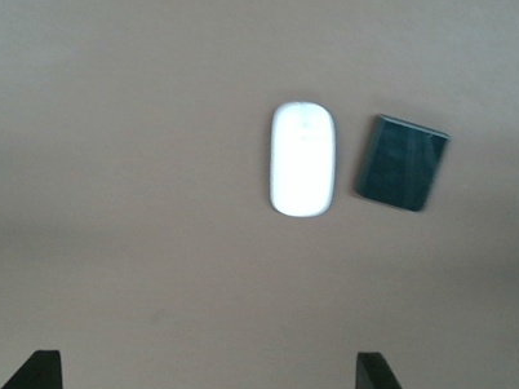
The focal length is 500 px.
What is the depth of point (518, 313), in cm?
53.8
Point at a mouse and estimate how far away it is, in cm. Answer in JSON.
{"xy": [304, 158], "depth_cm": 48.7}
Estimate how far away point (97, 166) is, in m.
0.51
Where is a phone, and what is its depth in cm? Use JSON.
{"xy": [402, 163], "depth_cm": 49.7}
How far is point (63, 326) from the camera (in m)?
0.54
